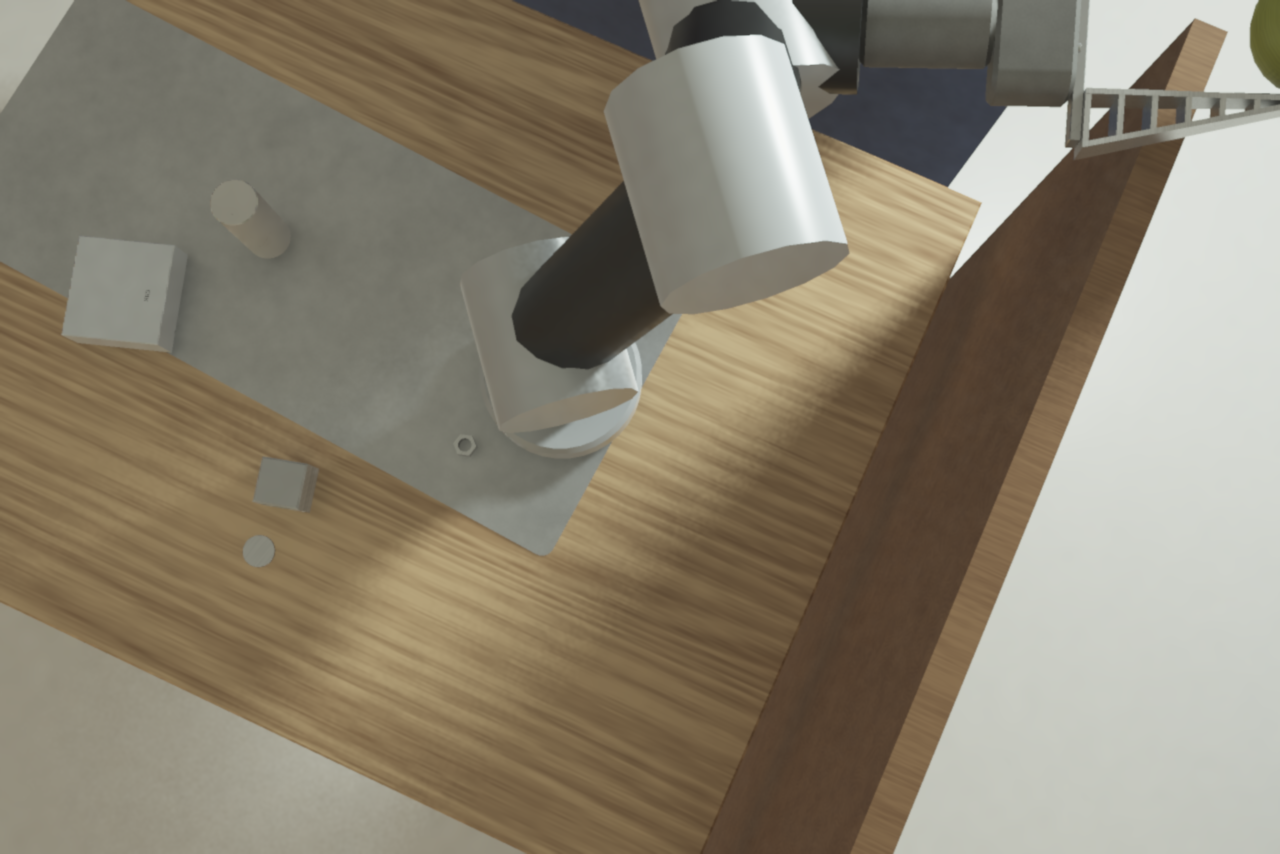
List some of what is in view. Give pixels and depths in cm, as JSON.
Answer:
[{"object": "cylinder", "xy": [250, 218], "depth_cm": 90.0}, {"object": "cube", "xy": [285, 484], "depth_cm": 92.3}]

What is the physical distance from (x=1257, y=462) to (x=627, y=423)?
1316mm

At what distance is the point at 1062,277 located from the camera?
28.25 inches

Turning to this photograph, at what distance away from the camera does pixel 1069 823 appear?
177.3 centimetres

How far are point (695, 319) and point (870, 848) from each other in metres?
0.480

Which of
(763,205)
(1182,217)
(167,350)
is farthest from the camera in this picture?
(1182,217)

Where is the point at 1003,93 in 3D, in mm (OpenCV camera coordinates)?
(193, -177, 639)

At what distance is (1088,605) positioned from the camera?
71.65 inches

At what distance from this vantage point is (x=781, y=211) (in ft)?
1.803

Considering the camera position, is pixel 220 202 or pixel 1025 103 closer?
pixel 1025 103

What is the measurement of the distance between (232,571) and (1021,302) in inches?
24.61

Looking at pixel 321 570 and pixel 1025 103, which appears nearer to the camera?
pixel 1025 103

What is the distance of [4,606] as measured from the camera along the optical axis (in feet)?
5.964

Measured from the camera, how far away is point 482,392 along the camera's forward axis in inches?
36.87

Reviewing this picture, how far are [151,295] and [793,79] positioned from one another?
59.1 centimetres

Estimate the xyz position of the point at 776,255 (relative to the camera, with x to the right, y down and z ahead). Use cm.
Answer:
(6.3, -7.9, 55.8)

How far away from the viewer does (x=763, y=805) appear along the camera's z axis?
92.2 cm

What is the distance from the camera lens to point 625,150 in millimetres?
586
